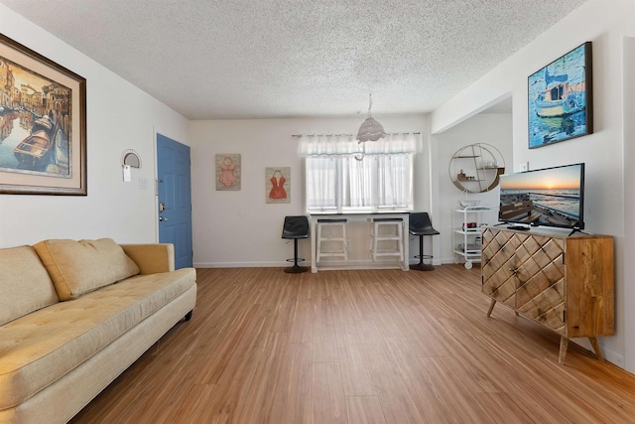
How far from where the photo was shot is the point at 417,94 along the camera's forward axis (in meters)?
4.15

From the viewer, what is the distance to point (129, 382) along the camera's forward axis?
192 cm

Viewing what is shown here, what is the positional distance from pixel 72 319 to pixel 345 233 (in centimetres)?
375

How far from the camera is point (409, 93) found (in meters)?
4.10

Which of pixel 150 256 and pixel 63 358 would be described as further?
pixel 150 256

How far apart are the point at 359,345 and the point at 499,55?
3055 millimetres

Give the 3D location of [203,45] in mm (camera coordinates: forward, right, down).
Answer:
(2732, -1022, -1499)

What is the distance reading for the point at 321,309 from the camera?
319 centimetres

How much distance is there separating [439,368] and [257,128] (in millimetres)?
4485

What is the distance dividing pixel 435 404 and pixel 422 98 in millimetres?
3858

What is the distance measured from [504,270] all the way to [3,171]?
3.88 m

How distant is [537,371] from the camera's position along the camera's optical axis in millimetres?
1969

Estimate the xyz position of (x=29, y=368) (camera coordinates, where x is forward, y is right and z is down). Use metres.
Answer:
(1.24, -1.18, 0.64)

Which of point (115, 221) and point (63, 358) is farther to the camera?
point (115, 221)

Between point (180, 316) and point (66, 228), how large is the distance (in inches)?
47.9

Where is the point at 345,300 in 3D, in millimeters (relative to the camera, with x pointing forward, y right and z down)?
(3484, 324, 1013)

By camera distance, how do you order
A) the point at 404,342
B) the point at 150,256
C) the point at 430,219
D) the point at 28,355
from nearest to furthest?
the point at 28,355
the point at 404,342
the point at 150,256
the point at 430,219

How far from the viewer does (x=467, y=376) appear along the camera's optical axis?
192 centimetres

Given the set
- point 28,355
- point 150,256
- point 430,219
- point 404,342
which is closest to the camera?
point 28,355

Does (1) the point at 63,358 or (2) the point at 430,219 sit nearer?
(1) the point at 63,358

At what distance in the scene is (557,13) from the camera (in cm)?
234

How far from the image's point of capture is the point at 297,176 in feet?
17.3

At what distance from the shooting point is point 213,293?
3.79 metres
